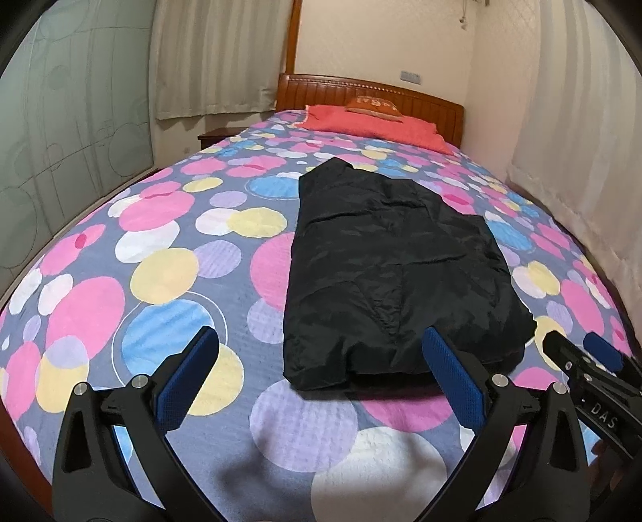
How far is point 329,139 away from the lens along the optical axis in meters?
1.084

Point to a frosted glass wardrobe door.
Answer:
[60,140]

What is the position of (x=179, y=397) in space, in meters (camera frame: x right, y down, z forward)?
(-0.048, 0.047, 0.064)

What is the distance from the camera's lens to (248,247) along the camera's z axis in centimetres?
34.7

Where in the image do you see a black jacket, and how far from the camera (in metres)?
(393, 264), 0.195 metres

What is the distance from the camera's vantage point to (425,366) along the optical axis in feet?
0.485

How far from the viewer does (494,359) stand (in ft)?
0.511

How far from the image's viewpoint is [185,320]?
0.234m

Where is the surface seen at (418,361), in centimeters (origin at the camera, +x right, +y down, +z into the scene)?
(6.5, 6.8, 14.7)

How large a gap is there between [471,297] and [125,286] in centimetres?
38.8

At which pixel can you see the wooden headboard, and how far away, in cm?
[425, 102], 147.8 cm

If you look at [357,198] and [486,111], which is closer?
[357,198]

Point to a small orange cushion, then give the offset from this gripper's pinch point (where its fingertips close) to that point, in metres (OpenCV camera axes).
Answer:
(372,107), offset (0.315, -0.968, 1.157)

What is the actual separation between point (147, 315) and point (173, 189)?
1.273 feet

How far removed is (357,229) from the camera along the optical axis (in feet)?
0.815

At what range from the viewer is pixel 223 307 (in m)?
0.255

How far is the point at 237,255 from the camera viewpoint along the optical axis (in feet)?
1.079

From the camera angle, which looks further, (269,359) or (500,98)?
(500,98)

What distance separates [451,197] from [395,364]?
0.623 meters

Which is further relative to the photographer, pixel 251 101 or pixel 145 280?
pixel 251 101

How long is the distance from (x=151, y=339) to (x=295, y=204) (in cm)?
35.6
